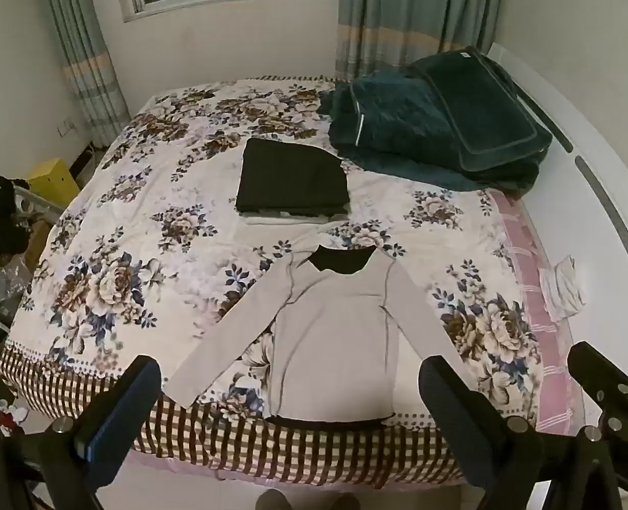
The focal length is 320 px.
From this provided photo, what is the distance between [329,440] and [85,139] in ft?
8.65

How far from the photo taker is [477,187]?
1.09 meters

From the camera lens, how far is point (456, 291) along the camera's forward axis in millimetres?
855

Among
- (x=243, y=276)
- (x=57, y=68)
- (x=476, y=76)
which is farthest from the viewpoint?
(x=57, y=68)

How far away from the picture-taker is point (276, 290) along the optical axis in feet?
2.72

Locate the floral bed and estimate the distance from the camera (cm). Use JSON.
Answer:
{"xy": [132, 246], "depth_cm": 88.3}

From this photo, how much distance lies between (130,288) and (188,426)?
44.0 cm

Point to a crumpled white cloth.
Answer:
(565, 290)

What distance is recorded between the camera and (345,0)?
4.141ft

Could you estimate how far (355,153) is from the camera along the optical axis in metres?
1.13

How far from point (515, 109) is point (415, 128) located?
443mm

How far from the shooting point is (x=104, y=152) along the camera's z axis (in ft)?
6.68

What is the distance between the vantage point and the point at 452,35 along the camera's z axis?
1332mm

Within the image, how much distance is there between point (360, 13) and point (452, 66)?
0.64m

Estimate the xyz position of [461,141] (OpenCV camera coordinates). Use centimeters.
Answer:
(55.0, -42.0, 101.4)

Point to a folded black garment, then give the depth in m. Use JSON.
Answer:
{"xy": [292, 179], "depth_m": 0.915}

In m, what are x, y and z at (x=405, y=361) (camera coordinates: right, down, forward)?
(0.231, 0.259, 0.723)

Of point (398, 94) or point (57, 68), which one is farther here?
point (57, 68)

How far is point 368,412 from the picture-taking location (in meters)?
0.64

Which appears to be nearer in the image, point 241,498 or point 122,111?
point 241,498
